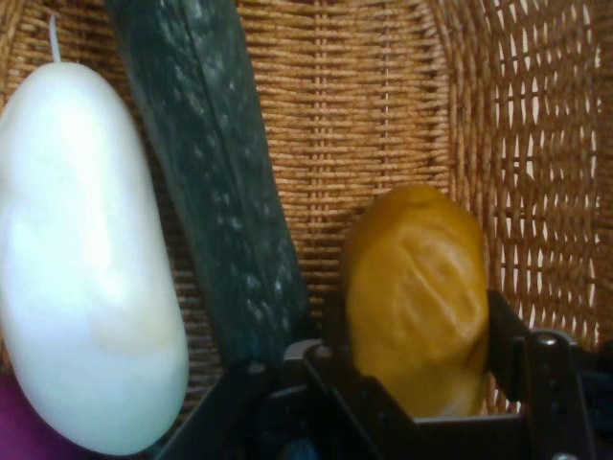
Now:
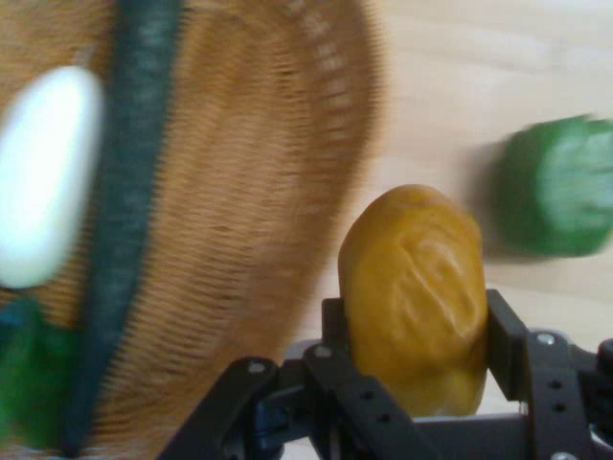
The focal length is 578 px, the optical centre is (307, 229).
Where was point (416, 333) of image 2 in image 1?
moved
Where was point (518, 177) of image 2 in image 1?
out of view
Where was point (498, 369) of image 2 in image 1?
on the gripper
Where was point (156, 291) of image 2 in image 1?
hidden
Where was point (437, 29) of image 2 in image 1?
out of view
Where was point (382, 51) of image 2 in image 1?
out of view
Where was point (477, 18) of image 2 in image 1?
out of view
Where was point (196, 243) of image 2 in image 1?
hidden
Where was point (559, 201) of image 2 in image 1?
out of view
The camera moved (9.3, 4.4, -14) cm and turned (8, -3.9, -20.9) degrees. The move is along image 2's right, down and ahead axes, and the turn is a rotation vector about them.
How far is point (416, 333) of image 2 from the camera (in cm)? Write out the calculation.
Same point in image 1: it moved, so can't triangulate
Depth by eye ≈ 15.9 cm
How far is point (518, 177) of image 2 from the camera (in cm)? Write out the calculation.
Same point in image 1: out of view, so can't triangulate
Depth by eye ≈ 34.3 cm
